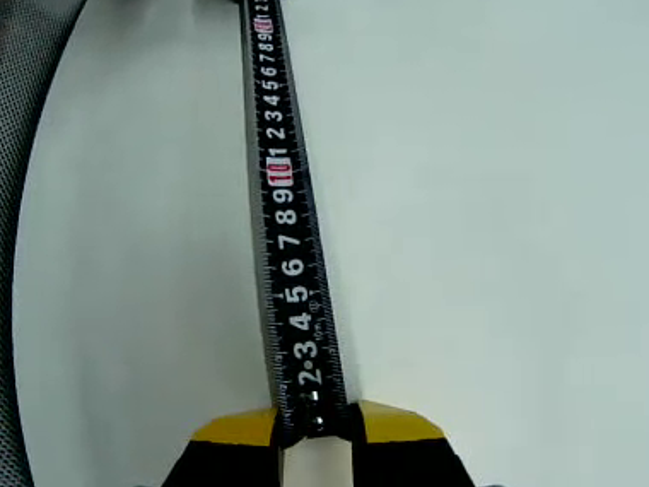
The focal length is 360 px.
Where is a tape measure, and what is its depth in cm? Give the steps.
Position in the image: (296, 303)
Edge pixels: (254, 219), (315, 210)
Size in the image = sqrt((315 - 254)^2 + (219 - 210)^2) = 62 px
Physical size: about 2.3 cm
Distance from the camera = focal length * physical size / size in the image = 360 * 2.3 / 62 = 13.4 cm
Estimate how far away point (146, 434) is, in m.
0.125
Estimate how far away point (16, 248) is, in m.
0.157
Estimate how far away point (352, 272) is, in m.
0.142
